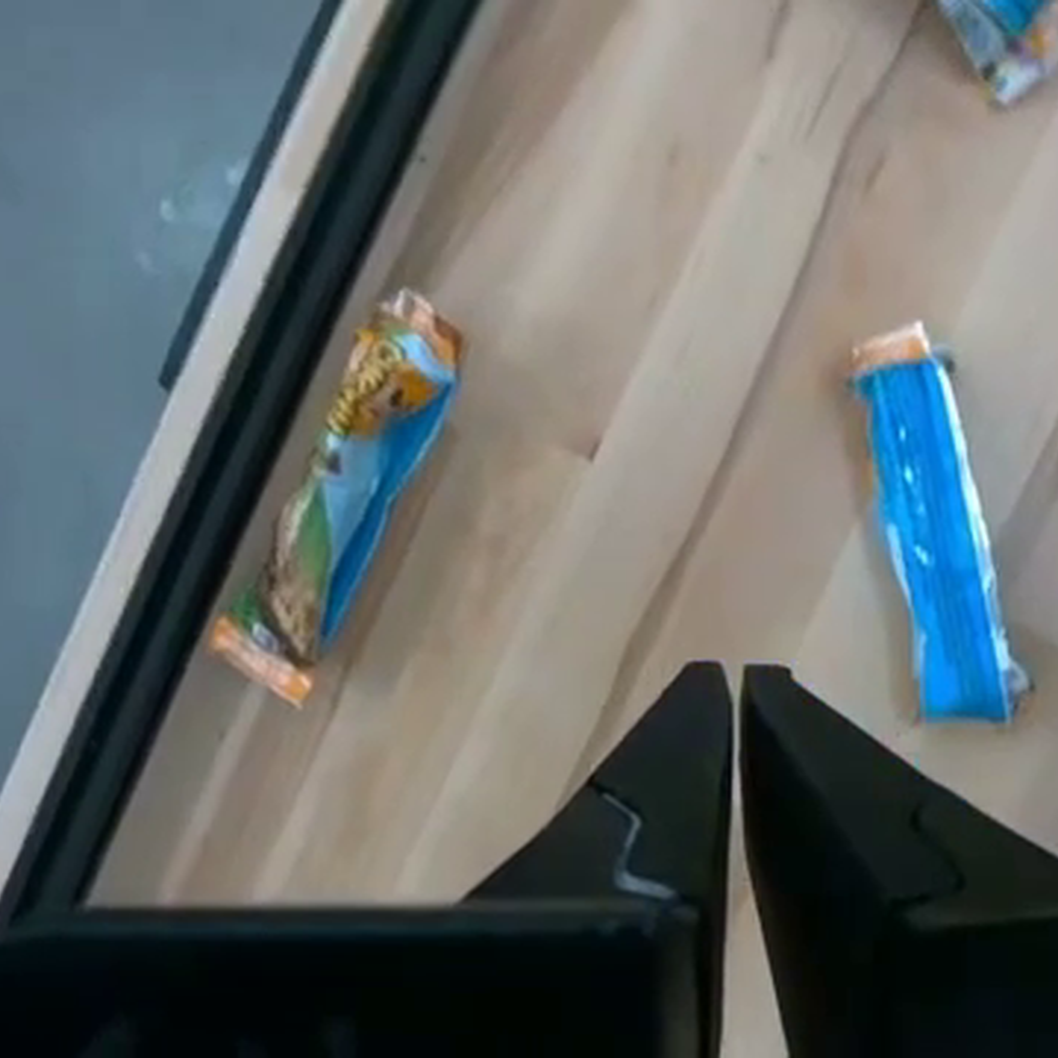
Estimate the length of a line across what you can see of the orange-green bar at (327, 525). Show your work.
Physical size ≈ 13.2 cm
Opposite edges: (251, 680), (434, 311)
Apparent size = √((434 − 251)² + (680 − 311)²) = 412 px
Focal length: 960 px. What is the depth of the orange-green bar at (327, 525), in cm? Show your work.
Distance from the camera = focal length × physical size ÷ apparent size = 960 × 13.2 ÷ 412 = 30.8 cm
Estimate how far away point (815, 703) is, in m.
0.09
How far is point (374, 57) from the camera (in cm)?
29.9
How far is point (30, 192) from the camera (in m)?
1.17
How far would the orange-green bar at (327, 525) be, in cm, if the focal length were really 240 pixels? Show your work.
Distance from the camera = focal length × physical size ÷ apparent size = 240 × 13.2 ÷ 412 = 7.7 cm
